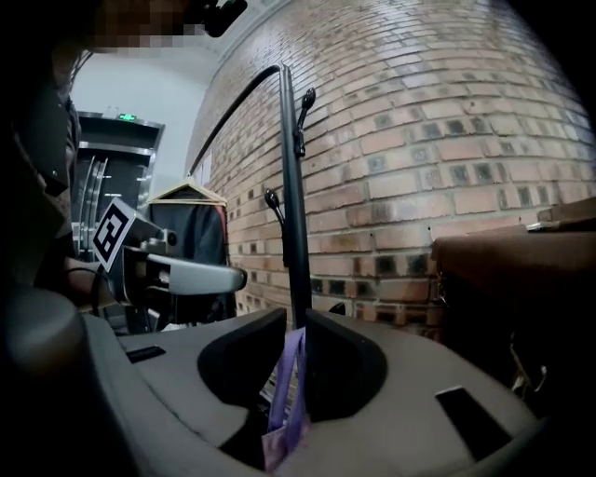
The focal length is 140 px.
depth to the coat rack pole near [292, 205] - 0.165 metres
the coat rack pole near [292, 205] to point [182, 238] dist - 0.732 metres
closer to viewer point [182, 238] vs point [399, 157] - Point [399, 157]
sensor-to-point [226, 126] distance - 0.845 metres
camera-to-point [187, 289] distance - 0.111 metres
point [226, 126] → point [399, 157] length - 1.186 metres
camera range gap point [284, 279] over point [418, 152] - 0.252 metres
